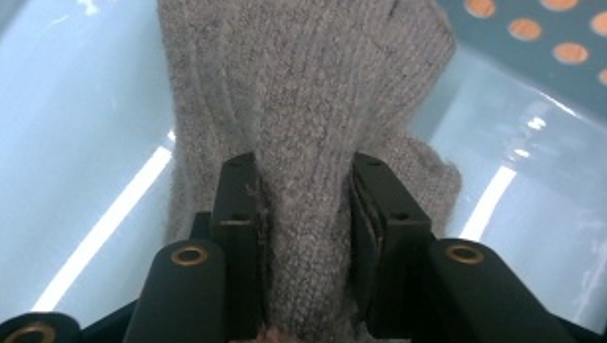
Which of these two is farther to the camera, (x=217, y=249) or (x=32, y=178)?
(x=32, y=178)

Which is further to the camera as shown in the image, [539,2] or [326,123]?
[539,2]

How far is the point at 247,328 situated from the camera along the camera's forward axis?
0.082 m

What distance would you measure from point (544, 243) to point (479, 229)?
0.022m

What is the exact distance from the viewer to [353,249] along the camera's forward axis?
0.306 feet

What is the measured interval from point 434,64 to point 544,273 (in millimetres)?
79

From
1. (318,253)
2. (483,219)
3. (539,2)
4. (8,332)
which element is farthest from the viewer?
(483,219)

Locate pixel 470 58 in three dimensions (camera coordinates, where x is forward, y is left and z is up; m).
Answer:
(0.156, -0.058, 0.039)

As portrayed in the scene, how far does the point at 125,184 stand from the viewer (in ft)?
0.480

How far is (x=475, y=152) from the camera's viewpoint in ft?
0.499

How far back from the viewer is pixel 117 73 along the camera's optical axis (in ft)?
0.505

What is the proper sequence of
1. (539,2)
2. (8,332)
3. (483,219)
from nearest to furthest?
1. (8,332)
2. (539,2)
3. (483,219)

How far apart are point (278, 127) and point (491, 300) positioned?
0.058 meters

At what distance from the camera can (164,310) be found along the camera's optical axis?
6.0 cm

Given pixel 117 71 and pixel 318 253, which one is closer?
pixel 318 253

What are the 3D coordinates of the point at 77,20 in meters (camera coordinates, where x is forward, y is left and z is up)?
(0.157, 0.085, 0.057)

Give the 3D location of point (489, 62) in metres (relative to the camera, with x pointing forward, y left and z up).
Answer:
(0.155, -0.064, 0.038)

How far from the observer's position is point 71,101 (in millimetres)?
151

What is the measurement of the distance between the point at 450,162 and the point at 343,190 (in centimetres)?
6.4

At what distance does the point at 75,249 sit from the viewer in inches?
5.56

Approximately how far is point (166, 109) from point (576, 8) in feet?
0.418

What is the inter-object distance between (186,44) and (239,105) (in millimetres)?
29

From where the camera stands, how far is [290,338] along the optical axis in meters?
0.088
